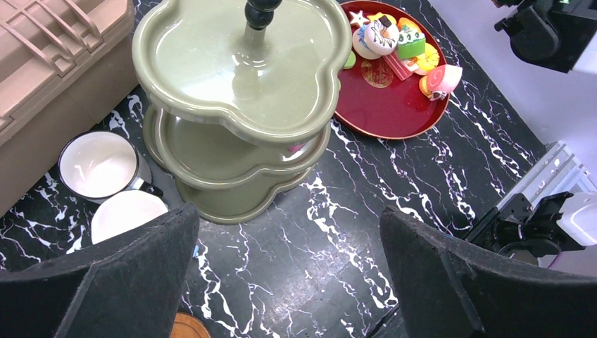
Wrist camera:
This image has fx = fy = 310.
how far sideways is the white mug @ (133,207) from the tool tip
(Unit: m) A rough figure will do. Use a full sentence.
Compared with the fingertips, the white mug @ (133,207) sits off to the side by 0.18 m left.
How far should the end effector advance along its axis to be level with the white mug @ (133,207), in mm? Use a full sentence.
The gripper's remaining advance to be level with the white mug @ (133,207) is 110 mm.
